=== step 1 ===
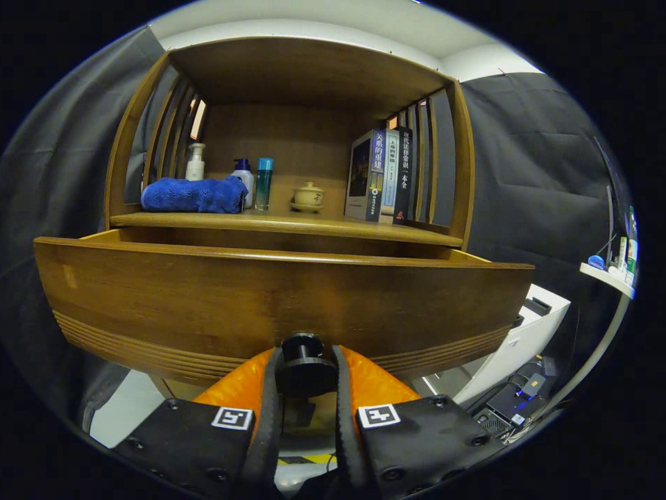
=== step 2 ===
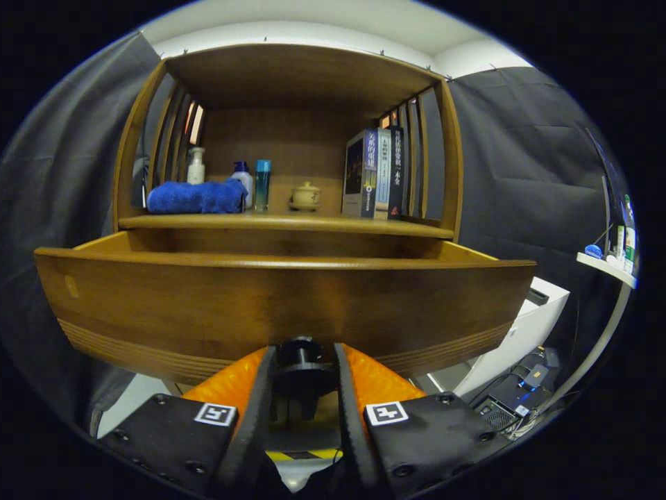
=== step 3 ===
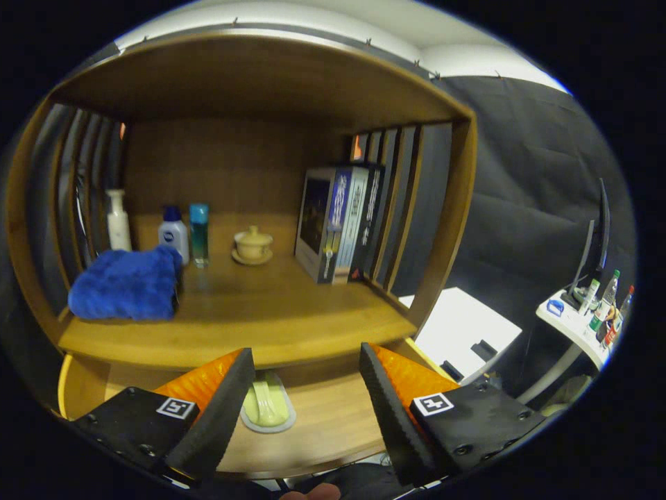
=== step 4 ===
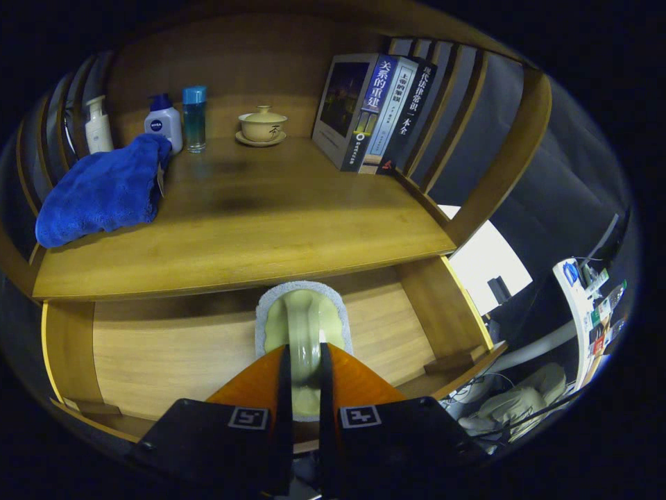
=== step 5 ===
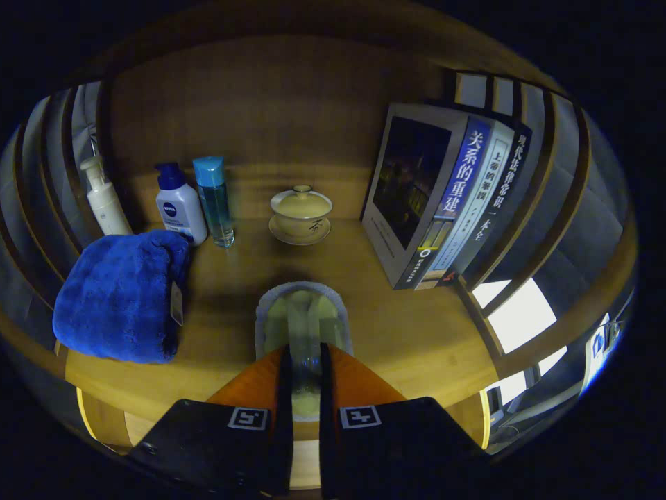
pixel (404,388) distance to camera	16.0 centimeters
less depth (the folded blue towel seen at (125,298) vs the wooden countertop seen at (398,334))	the folded blue towel
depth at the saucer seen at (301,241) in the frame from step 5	30.3 centimeters
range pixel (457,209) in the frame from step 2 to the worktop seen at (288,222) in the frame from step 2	27.9 centimeters
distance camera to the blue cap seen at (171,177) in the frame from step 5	20.8 centimeters
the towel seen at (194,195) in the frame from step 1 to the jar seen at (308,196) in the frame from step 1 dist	29.7 centimeters
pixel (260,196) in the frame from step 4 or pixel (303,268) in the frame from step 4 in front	pixel (303,268) in the frame from step 4
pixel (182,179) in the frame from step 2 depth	44.3 centimeters
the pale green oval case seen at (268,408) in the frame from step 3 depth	20.5 centimeters
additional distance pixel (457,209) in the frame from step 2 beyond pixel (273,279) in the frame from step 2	20.5 centimeters
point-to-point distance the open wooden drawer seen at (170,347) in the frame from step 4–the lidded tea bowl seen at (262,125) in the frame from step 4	39.7 centimeters
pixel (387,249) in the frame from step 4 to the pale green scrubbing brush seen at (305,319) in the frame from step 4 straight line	12.6 centimeters
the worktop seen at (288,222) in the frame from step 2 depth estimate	29.0 centimeters
